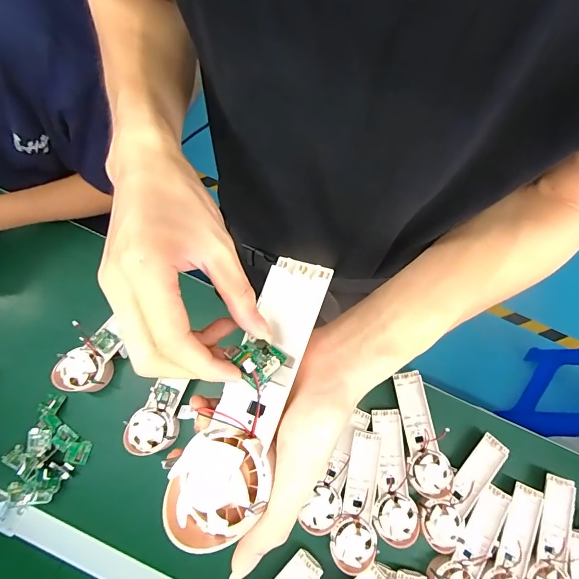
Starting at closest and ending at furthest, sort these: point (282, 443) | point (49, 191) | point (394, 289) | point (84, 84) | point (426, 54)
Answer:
point (426, 54)
point (282, 443)
point (394, 289)
point (84, 84)
point (49, 191)

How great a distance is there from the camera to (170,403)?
54.7cm

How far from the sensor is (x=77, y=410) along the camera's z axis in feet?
1.902

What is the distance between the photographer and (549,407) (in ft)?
3.586

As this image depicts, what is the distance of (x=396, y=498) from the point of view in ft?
1.646

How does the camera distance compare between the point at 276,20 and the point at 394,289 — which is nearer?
the point at 276,20

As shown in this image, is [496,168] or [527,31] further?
[496,168]

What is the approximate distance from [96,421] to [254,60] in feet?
1.848

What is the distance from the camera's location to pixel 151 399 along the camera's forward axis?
54.6cm

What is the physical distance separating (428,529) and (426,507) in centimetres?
2.7

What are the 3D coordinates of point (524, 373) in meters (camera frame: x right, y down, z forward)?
(0.848, 0.304, 1.293)

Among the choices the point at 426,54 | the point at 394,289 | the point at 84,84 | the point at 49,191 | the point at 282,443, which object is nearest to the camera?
the point at 426,54

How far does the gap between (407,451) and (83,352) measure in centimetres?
49.7

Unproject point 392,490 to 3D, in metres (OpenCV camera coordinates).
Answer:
(0.148, 0.288, 0.511)

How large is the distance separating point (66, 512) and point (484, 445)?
24.19 inches

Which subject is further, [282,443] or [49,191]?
[49,191]

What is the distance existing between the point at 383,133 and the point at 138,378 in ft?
1.781

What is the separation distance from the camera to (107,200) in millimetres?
659

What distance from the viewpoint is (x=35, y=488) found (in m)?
0.515

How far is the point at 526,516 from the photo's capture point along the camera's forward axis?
0.502m

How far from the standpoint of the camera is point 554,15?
15.2cm

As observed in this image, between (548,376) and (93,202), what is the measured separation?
4.500 feet

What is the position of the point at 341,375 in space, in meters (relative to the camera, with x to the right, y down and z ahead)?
(0.032, 0.052, 0.223)
